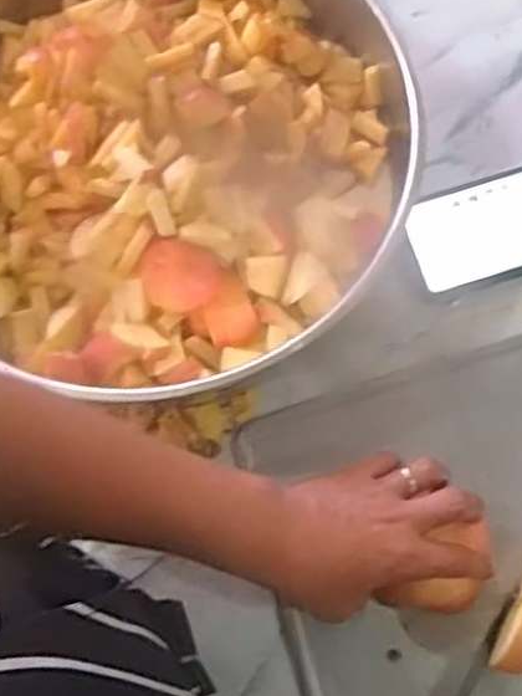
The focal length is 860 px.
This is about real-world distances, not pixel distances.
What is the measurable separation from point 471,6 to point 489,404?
0.342 meters

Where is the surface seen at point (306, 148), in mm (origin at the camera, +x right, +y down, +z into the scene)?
(33, -146, 617)

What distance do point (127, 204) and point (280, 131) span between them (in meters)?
0.126

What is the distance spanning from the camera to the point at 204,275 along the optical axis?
57.0cm

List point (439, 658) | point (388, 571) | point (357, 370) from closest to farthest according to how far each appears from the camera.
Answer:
point (388, 571)
point (439, 658)
point (357, 370)

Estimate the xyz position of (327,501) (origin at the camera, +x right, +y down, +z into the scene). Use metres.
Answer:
(0.039, 0.089, 0.505)

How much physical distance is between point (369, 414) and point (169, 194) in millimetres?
206

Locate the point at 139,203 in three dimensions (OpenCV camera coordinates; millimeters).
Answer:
(-79, -95, 561)

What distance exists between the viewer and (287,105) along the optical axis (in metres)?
0.610

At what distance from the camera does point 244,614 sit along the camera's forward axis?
0.581 meters

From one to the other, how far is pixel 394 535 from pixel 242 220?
8.89 inches

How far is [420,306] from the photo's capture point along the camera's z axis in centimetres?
61.3

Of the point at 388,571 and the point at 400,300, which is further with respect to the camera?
the point at 400,300

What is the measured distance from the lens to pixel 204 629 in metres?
0.578

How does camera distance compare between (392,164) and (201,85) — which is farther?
(392,164)

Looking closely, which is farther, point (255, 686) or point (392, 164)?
point (392, 164)

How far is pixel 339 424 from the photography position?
1.988ft

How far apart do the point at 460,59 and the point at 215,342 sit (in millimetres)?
313

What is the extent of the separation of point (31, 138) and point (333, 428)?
29.3cm

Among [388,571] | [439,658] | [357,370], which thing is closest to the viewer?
[388,571]

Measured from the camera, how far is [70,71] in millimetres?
595

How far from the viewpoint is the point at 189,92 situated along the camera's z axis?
583 millimetres

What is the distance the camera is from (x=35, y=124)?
2.002 feet
